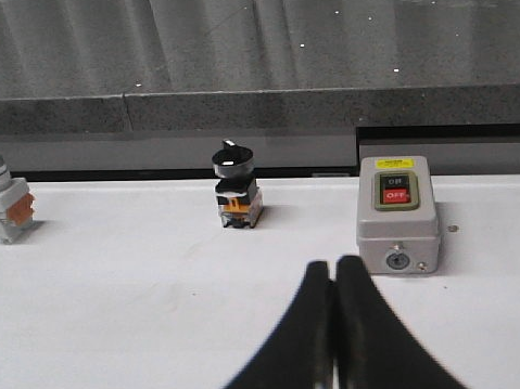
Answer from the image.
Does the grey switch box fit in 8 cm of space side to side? yes
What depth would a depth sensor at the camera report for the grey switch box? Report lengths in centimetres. 37.8 cm
